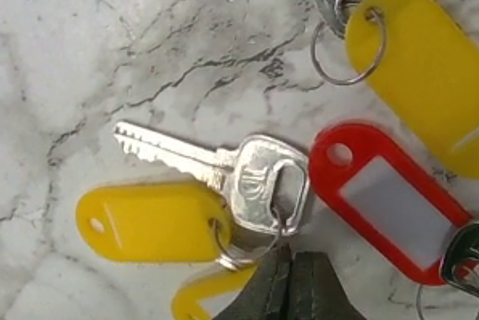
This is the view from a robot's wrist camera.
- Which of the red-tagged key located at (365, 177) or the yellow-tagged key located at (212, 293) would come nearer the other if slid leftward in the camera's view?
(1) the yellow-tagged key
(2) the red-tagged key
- 2
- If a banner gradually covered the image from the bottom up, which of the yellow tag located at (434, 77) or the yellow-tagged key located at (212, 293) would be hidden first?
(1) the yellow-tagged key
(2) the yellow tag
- 1
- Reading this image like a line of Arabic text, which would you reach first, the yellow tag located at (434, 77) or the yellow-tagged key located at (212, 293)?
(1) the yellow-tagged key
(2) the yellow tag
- 2
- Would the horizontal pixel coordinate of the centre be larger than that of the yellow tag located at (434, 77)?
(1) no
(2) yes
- 1
